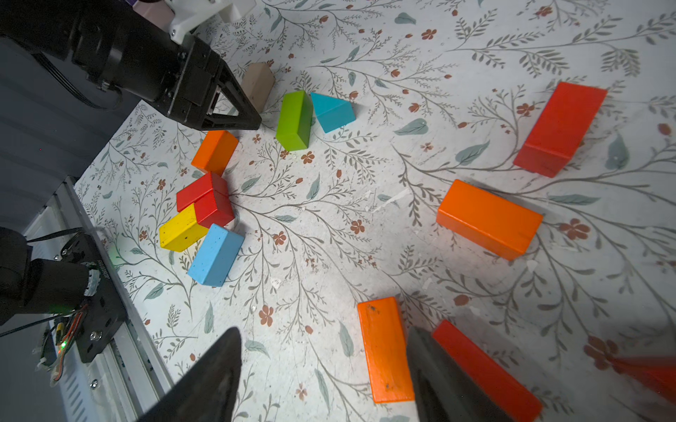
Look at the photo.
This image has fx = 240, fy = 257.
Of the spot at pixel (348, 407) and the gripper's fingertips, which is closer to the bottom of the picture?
the spot at pixel (348, 407)
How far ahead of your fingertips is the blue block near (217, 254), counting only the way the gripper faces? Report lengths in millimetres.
140
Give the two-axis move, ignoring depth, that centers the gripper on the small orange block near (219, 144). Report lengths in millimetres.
left by 146 and up by 16
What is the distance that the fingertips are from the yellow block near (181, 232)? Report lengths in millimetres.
256
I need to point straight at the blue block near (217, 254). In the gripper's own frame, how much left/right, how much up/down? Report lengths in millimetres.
left by 118 and down by 66
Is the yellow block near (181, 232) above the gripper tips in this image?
yes
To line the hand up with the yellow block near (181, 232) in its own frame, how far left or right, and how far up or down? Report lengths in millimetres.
left by 175 and down by 63
